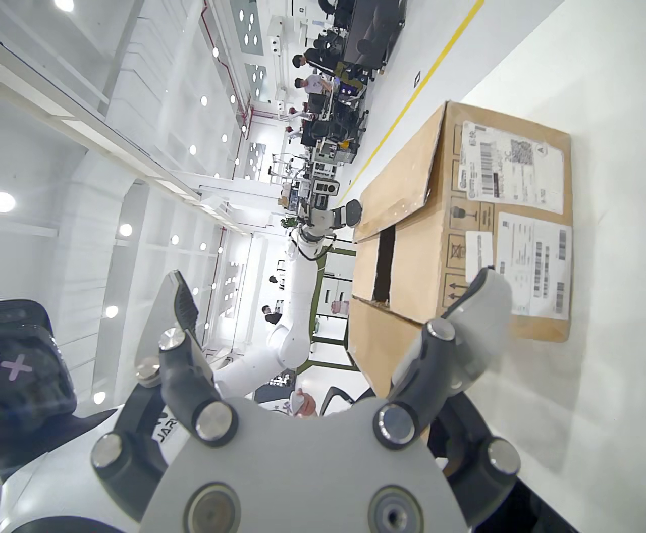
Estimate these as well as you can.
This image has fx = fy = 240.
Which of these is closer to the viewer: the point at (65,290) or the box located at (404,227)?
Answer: box located at (404,227)
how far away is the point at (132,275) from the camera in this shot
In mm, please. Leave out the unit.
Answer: 4691
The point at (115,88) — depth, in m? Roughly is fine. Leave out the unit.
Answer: 3.68
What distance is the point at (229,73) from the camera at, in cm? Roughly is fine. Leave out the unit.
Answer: 602
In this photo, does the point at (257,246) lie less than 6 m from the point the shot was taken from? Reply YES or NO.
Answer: NO
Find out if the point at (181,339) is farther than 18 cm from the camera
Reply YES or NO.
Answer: NO
